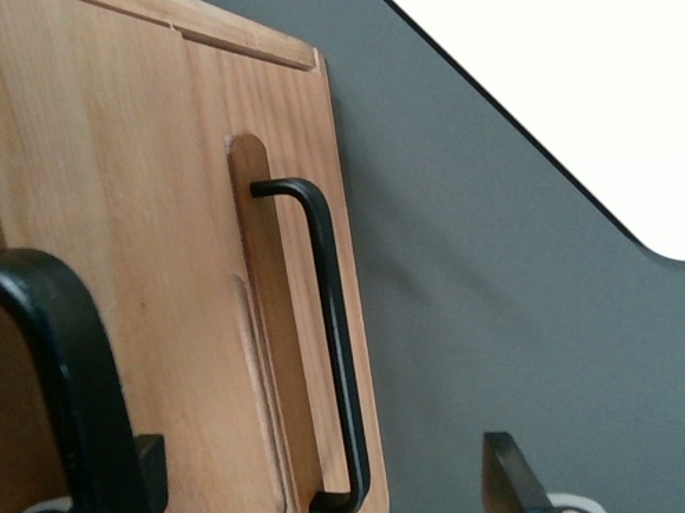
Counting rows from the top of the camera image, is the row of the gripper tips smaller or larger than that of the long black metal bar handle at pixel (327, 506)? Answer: smaller
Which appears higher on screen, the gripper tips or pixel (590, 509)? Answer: the gripper tips
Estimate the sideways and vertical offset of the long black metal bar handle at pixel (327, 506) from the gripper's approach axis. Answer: 4 millimetres to the left, then 84 millimetres down
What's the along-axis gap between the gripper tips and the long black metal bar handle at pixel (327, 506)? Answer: 100 millimetres
